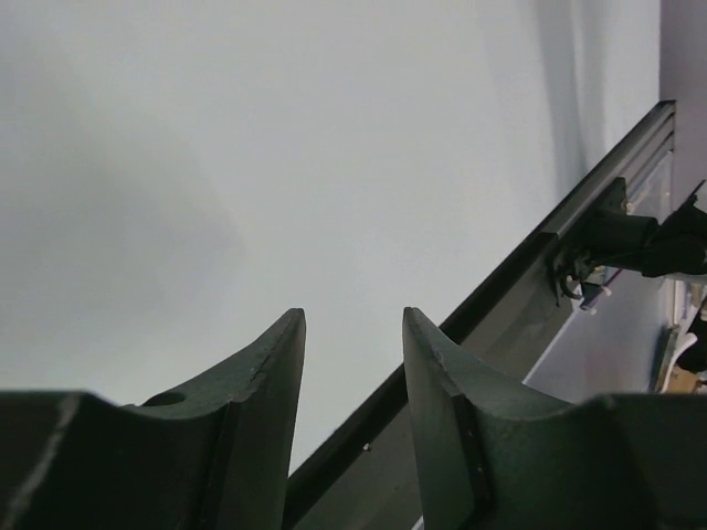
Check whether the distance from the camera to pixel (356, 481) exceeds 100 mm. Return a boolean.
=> true
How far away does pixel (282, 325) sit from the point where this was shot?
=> 128 mm
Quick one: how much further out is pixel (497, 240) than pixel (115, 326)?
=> 202 mm
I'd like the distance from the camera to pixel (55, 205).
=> 176 mm
